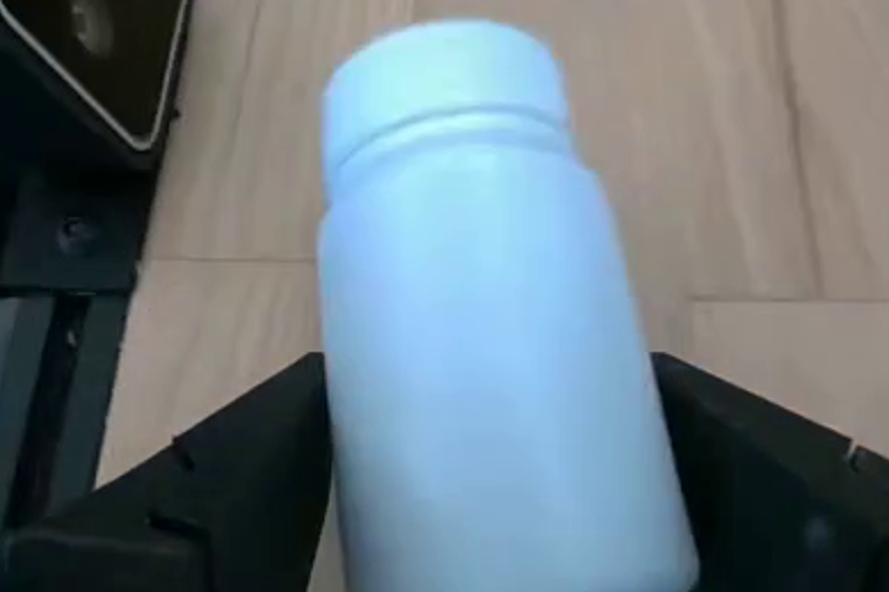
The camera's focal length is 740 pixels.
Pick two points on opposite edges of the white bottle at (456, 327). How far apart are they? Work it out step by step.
True size ≈ 3.8 cm
Opposite edges: (326, 342), (635, 307)
Size in the image = √((635 − 326)² + (342 − 307)²) = 311 px
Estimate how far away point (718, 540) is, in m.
0.081
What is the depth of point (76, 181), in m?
0.132
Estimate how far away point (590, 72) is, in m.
0.133
